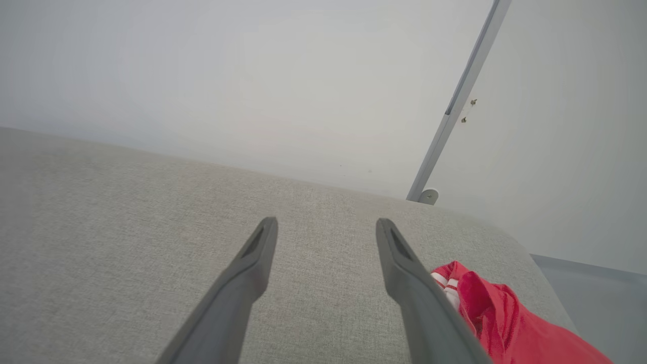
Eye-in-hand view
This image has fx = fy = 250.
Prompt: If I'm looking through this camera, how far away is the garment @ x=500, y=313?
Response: 7.7 inches

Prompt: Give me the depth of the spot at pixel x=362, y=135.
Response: 19.9 inches

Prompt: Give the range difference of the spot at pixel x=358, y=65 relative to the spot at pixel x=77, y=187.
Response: 5.3 inches

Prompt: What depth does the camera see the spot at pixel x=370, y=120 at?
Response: 19.2 inches

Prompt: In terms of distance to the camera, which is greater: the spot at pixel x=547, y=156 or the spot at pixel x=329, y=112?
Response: The spot at pixel x=547, y=156

